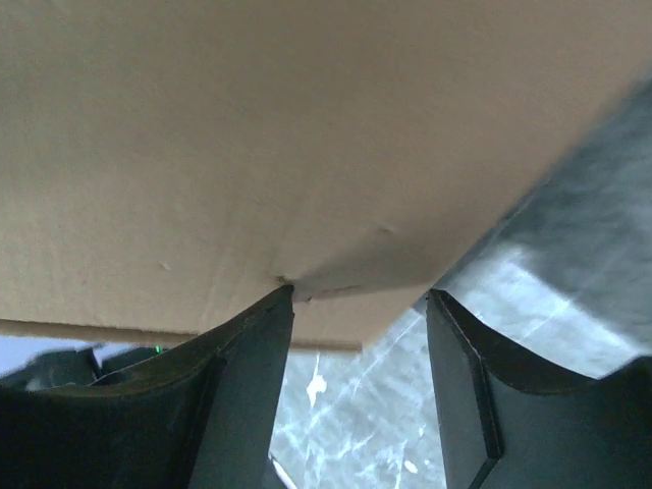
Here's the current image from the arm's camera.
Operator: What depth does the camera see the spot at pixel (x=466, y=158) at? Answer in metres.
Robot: 0.110 m
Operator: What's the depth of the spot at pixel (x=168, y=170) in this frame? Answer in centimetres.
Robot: 11.4 cm
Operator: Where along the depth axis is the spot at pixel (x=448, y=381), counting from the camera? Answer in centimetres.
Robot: 10.3 cm
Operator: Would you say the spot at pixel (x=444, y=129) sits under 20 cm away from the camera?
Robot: yes
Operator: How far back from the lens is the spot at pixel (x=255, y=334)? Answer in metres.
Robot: 0.110 m
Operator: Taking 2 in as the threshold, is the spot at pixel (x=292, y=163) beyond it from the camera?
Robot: yes
